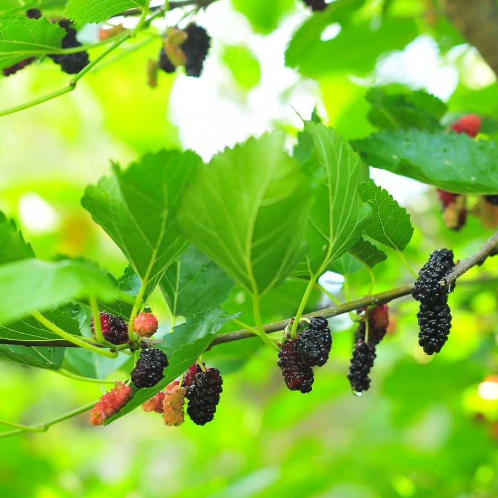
What size is the green stem at pixel <72, 337> along its longest edge in mm? Roughly is fine. Use a full sentence.
The longest visible dimension of the green stem at pixel <72, 337> is 36 mm.
What size is the ripe black mulberry at pixel <204, 396> along its longest edge in mm? Roughly is fine. Use a full sentence.
The longest visible dimension of the ripe black mulberry at pixel <204, 396> is 25 mm.
How far from the camera would you say the green stem at pixel <72, 337> is in mm? Roughly is fine. Use a full sentence.
The camera sees the green stem at pixel <72, 337> at a depth of 313 mm.
Compare the green leaf at pixel <249, 212> with the ripe black mulberry at pixel <204, 396>: which one is closer to the camera? Use a full sentence.
Between the green leaf at pixel <249, 212> and the ripe black mulberry at pixel <204, 396>, the one more in the foreground is the green leaf.
I'm about to grab the ripe black mulberry at pixel <204, 396>. How wide is it in mm? Roughly is fine. Use a full sentence.
Width-wise, the ripe black mulberry at pixel <204, 396> comes in at 15 mm.
